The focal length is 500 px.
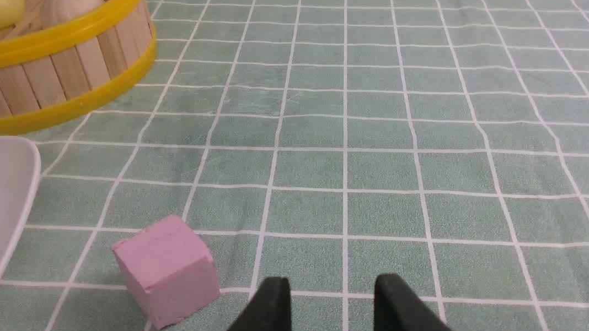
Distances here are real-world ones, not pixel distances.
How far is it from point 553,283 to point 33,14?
475mm

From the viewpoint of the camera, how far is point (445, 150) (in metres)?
0.354

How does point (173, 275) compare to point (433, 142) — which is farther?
point (433, 142)

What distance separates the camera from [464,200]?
12.41 inches

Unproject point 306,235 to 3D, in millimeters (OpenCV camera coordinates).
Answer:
(7, 42, 297)

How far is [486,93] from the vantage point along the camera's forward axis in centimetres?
40.6

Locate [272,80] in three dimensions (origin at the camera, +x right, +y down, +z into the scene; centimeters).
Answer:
(-1.9, -7.4, 43.5)

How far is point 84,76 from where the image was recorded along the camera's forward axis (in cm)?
38.8

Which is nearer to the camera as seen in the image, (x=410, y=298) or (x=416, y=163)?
(x=410, y=298)

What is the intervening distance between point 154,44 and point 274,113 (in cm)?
15.1

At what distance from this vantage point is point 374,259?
0.926 feet

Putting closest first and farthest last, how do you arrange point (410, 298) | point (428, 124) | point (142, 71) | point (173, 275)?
point (410, 298) → point (173, 275) → point (428, 124) → point (142, 71)

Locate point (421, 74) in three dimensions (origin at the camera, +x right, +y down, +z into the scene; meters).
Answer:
(0.110, -0.079, 0.432)

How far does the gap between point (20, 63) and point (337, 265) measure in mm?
258

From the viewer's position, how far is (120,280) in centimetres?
27.7

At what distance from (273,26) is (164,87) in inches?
5.61

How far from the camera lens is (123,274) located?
0.834ft

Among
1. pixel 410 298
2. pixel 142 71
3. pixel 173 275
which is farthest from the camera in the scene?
pixel 142 71

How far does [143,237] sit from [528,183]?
24.1cm

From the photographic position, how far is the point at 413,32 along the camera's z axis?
491mm

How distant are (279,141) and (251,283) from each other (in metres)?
0.127

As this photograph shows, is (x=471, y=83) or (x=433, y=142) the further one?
(x=471, y=83)

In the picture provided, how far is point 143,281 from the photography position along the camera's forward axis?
0.229 meters
